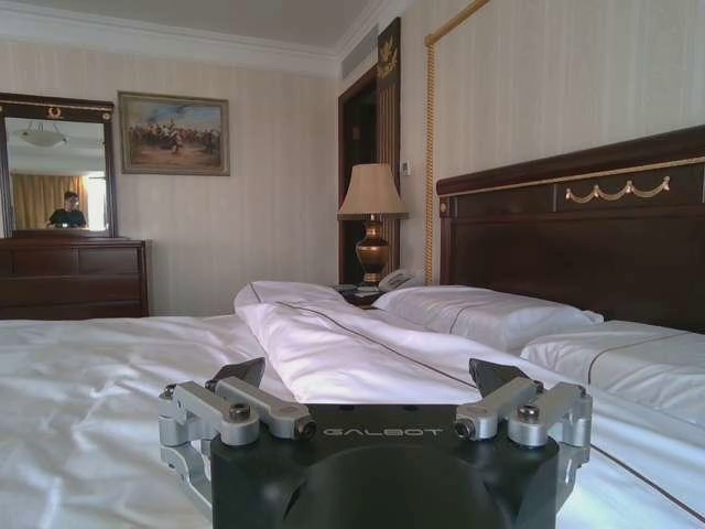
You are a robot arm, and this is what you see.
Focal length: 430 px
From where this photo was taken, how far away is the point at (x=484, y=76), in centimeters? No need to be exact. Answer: Maybe 195 centimeters.
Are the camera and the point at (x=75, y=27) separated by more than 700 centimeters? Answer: Nope.
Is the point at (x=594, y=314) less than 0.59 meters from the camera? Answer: Nope.
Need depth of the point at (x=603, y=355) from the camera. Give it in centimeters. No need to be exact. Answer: 90 centimeters.
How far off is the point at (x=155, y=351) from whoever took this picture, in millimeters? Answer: Estimated at 1103 millimeters.
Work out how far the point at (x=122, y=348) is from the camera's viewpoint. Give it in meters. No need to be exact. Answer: I'd say 1.13 meters.
